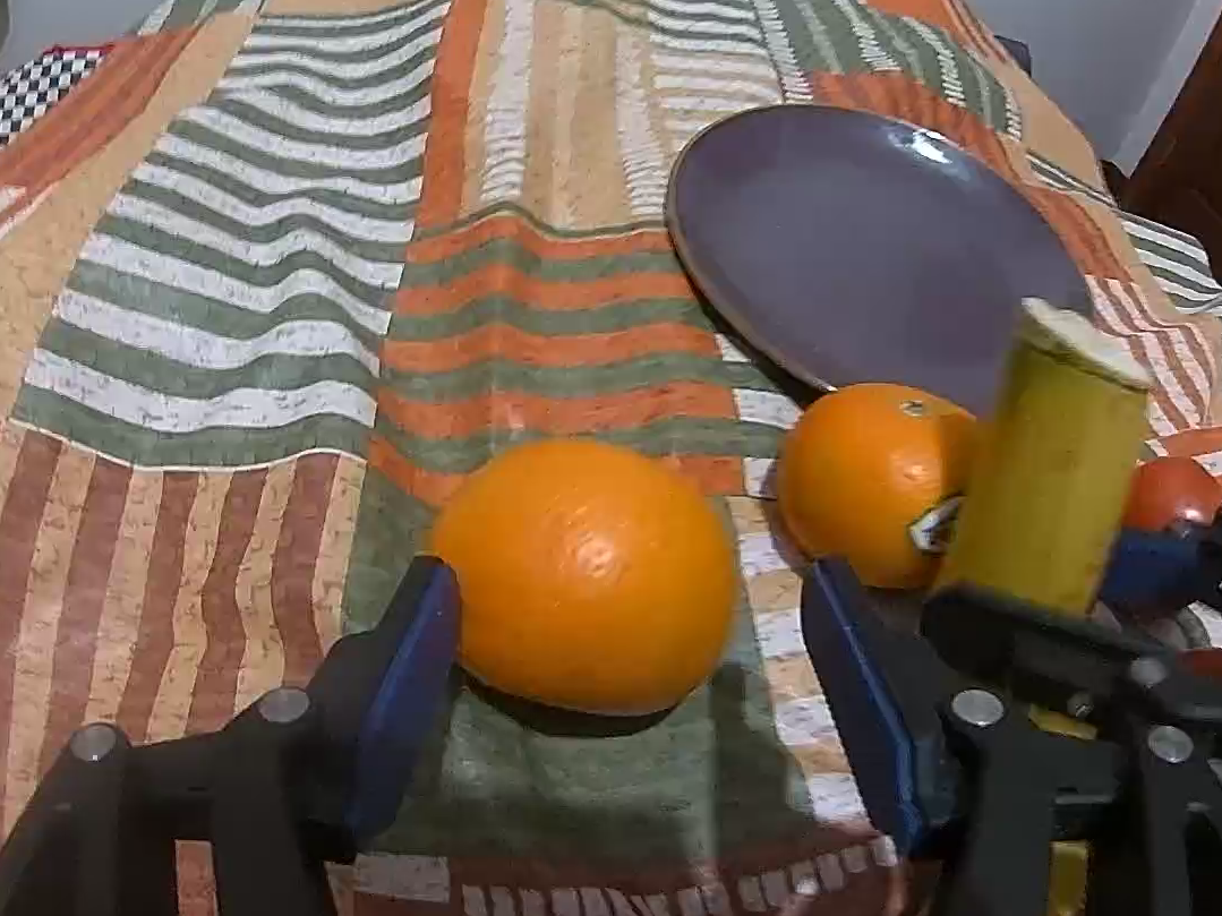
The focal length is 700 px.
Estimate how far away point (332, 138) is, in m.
0.277
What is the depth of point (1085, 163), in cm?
48.3
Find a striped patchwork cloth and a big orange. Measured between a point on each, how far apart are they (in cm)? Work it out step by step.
Striped patchwork cloth: pixel (198, 293), depth: about 19.6 cm
Big orange: pixel (594, 573), depth: about 12.1 cm
Gap in the image plane: about 15.1 cm
Depth gap = 19.6 - 12.1 = 7.5 cm
Total distance = sqrt(gap in the image plane^2 + depth gap^2) = sqrt(15.1^2 + 7.5^2) = 16.9 cm
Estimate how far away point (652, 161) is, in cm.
29.7
